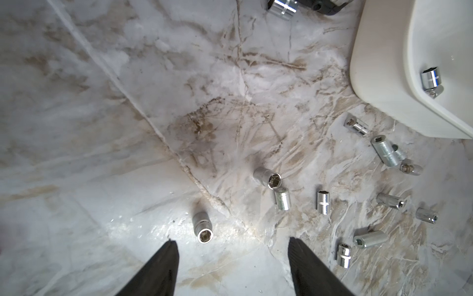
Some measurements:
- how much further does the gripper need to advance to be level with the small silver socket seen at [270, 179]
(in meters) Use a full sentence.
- To be level with the small silver socket seen at [270, 179], the gripper must still advance 0.067 m.
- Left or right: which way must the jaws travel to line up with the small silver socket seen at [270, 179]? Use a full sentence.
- With the gripper as reference, the small silver socket seen at [270, 179] sits to the right.
